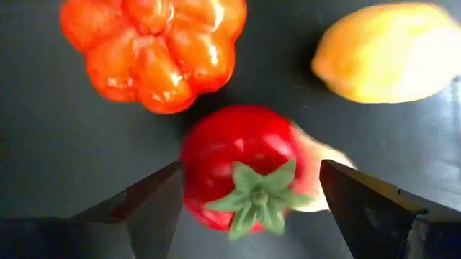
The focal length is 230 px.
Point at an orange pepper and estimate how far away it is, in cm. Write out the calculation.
Location: (155, 47)
Endpoints: (83, 56), (235, 56)
Span in the image = 235 - 83 = 152 px
Actual span ≈ 6.2 cm
Depth = focal length × actual span / span in the image = 230 × 6.2 / 152 = 9.4 cm
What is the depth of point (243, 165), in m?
0.100
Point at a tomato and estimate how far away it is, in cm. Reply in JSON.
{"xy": [245, 165], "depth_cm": 10.0}
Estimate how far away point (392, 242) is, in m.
0.065
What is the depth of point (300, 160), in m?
0.122
